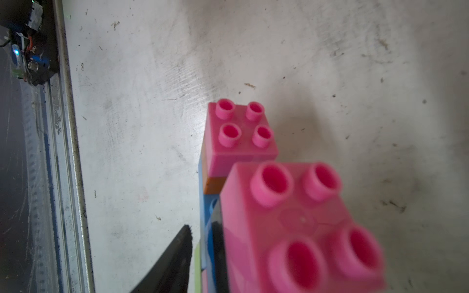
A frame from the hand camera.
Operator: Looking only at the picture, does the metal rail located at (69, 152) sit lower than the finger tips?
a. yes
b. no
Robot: b. no
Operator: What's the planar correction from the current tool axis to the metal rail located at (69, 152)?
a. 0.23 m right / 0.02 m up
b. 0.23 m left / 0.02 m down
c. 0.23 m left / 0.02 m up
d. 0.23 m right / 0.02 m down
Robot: b. 0.23 m left / 0.02 m down
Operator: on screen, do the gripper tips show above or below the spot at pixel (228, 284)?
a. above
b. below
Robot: a. above
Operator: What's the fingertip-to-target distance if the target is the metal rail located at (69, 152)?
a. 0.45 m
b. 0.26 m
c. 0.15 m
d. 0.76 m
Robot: b. 0.26 m
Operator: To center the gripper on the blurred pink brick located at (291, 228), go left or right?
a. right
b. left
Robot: a. right
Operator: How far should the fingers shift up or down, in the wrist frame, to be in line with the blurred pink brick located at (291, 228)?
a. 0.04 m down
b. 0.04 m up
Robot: b. 0.04 m up
